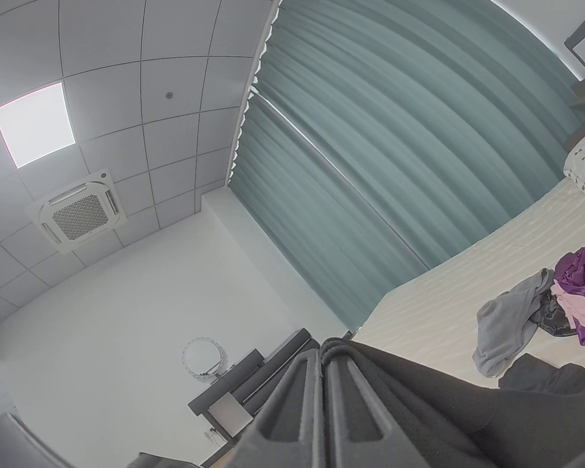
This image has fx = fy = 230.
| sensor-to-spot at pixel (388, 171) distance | 1.64 metres |
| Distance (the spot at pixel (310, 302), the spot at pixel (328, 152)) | 1.95 metres |
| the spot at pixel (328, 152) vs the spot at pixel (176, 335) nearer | The spot at pixel (328, 152) |
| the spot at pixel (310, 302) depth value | 3.00 metres |
